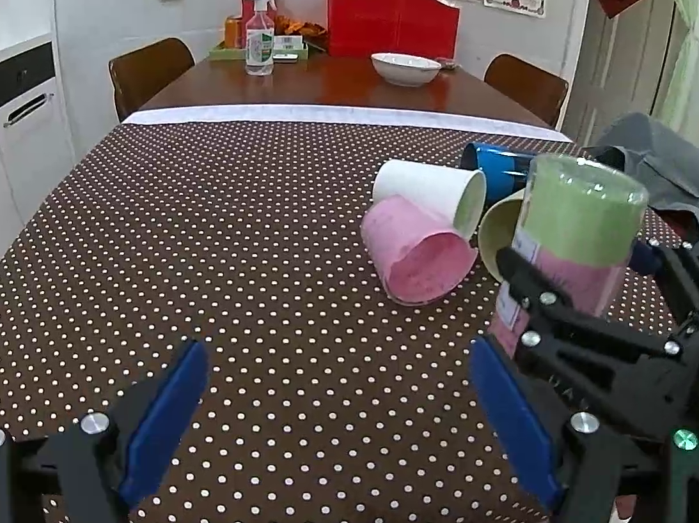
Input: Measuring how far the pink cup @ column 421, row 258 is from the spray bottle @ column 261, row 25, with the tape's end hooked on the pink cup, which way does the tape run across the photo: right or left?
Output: left
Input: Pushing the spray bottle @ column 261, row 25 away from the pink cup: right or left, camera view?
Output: left
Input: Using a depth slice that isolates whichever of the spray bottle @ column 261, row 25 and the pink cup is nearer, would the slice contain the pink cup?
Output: yes
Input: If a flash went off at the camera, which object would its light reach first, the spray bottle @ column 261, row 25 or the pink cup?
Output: the pink cup
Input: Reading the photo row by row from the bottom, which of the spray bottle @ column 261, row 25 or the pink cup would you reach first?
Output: the pink cup
